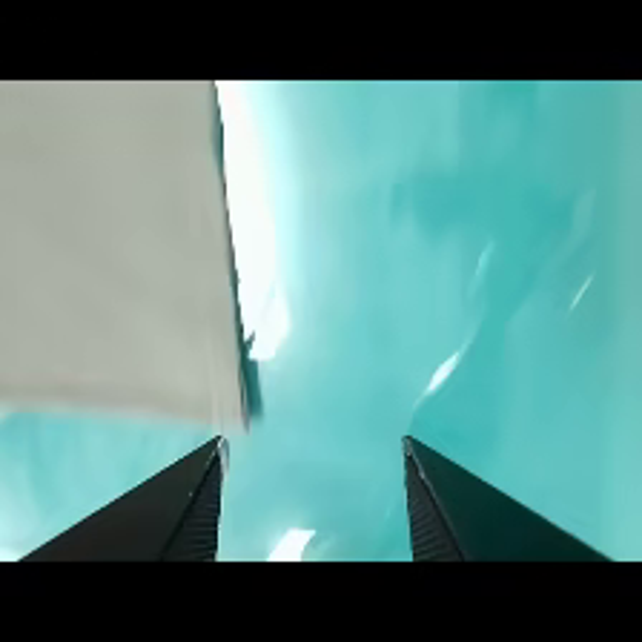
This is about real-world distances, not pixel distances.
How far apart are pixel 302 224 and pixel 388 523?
0.545 ft

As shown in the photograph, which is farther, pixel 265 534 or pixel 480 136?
pixel 265 534

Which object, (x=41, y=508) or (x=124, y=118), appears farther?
(x=41, y=508)

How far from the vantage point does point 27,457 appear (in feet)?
1.31

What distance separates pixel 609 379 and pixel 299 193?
0.16 m

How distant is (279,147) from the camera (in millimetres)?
284

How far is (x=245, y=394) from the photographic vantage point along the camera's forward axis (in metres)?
0.34

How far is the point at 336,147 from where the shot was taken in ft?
0.91

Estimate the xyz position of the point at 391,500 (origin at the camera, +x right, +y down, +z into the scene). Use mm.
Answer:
(59, 76, 345)

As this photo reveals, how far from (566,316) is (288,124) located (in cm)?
14.5

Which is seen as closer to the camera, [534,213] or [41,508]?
[534,213]

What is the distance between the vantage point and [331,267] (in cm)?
30.1

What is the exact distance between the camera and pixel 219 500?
0.16 metres

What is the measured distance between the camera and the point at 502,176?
26.6 centimetres

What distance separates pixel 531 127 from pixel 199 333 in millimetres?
176

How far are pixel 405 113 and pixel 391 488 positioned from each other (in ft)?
0.60

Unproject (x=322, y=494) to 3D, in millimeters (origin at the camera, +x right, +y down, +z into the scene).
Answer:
(24, 75, 355)

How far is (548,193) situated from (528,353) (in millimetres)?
71

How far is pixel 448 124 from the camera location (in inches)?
10.38

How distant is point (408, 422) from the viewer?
1.062 ft

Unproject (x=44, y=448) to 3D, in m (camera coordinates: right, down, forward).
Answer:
(-0.140, 0.055, 0.393)
